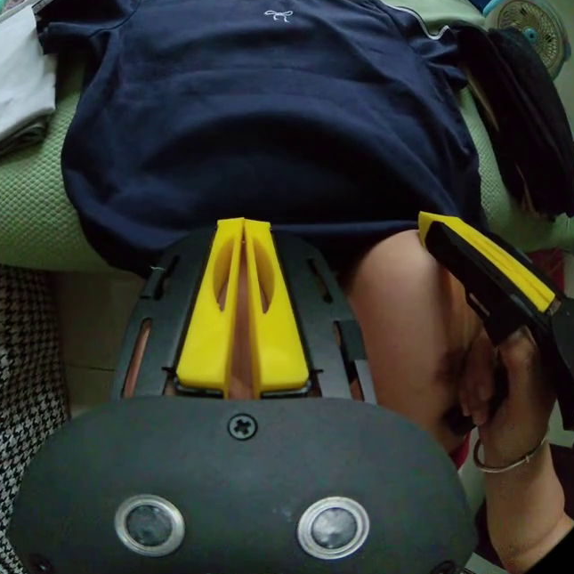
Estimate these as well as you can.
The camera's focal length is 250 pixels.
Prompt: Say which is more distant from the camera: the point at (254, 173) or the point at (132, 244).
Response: the point at (254, 173)

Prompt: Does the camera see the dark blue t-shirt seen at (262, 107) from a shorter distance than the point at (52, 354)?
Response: yes

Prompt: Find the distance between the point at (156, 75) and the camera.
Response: 0.188 metres

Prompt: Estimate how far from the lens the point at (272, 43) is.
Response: 0.221 metres

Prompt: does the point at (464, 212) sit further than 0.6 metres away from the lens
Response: no

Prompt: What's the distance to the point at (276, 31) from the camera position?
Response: 0.220 metres

